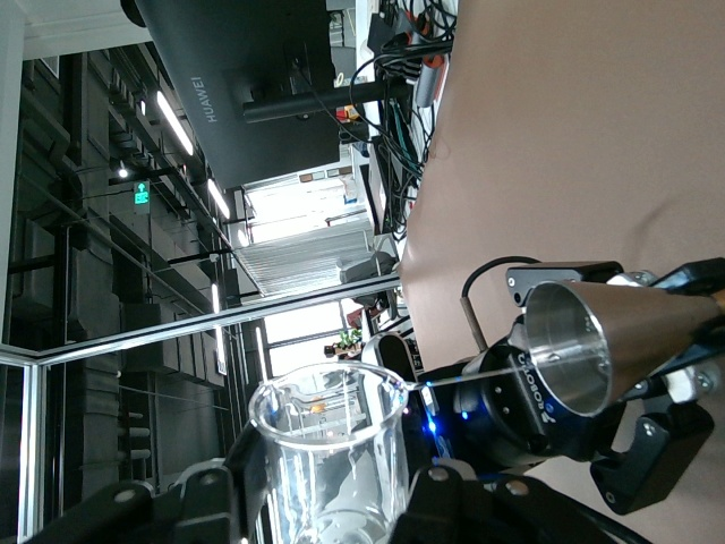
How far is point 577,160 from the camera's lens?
1.207 feet

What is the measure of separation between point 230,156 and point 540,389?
922mm

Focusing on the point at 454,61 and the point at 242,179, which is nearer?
the point at 454,61

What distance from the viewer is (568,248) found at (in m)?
0.41

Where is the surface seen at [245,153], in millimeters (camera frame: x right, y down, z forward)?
(-277, -278, 1010)

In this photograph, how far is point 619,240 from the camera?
336 mm

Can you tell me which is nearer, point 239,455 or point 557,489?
point 239,455

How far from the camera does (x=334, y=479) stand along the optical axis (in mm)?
132

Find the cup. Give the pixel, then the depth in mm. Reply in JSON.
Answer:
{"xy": [330, 455], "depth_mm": 130}

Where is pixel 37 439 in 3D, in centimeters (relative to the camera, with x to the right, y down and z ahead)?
(-92.5, 46.7, 122.7)

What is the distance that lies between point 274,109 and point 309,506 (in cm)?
83.2

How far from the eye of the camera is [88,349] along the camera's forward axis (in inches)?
52.18

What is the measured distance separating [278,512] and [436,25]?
0.62 metres

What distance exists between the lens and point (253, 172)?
42.32 inches

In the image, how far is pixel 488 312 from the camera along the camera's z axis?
669 millimetres

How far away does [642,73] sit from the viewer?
0.28 metres

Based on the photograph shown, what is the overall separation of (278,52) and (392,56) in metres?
0.30

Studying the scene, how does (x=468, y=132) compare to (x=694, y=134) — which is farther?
(x=468, y=132)
